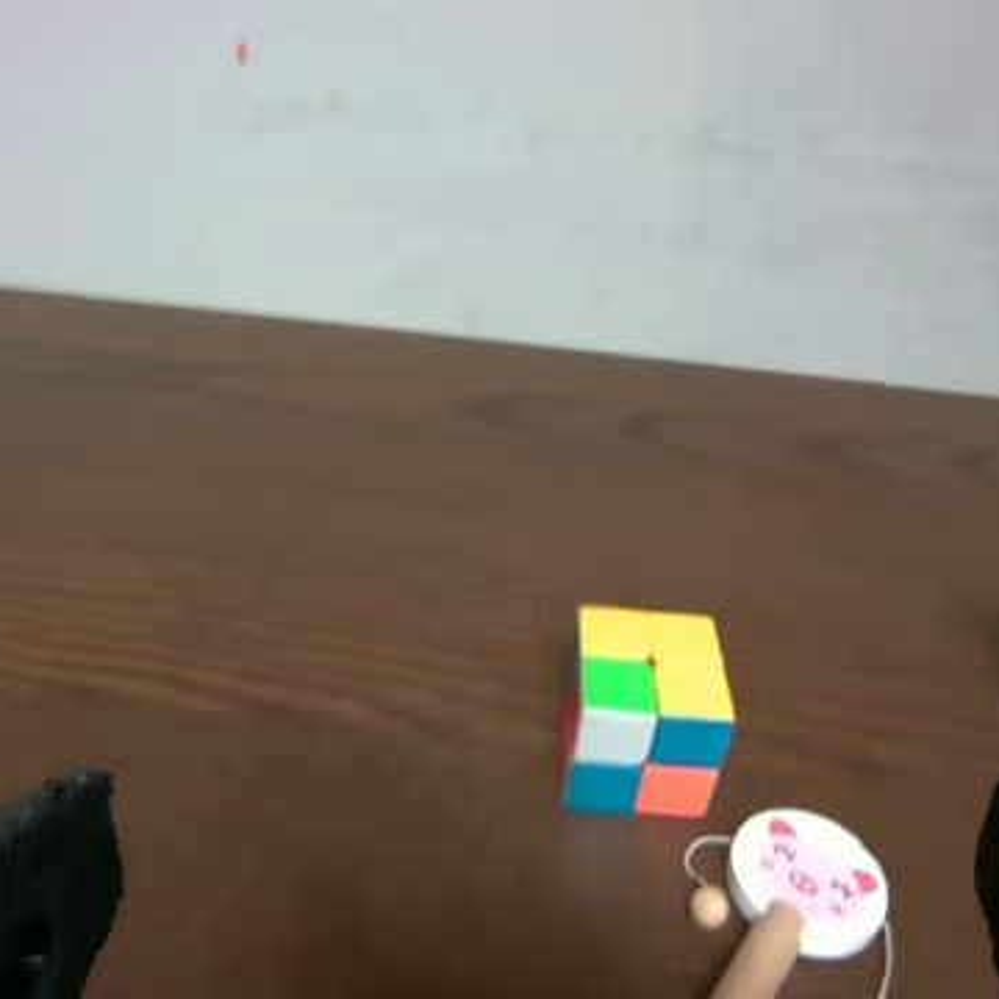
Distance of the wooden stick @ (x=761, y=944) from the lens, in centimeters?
I'd say 26.5 centimeters.
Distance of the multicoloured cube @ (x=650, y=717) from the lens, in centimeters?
I'd say 28.7 centimeters.
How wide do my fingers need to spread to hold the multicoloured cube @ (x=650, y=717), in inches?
Approximately 2.0 inches.
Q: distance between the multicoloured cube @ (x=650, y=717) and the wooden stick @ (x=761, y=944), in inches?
Best guess: 2.9 inches.
